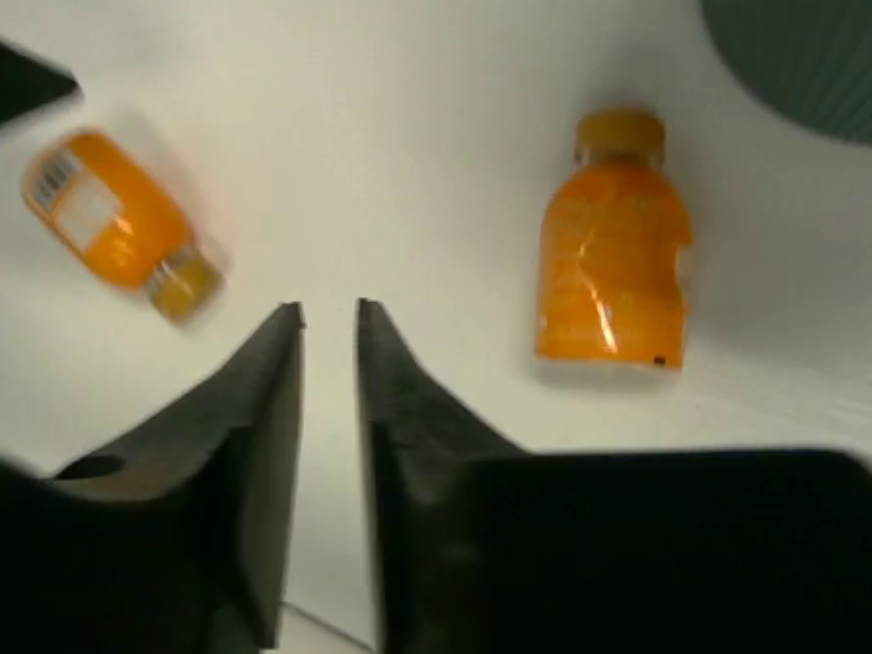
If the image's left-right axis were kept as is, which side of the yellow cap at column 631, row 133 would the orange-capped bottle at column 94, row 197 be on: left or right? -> Left
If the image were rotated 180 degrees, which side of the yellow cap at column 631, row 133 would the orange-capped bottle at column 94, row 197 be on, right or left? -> Right
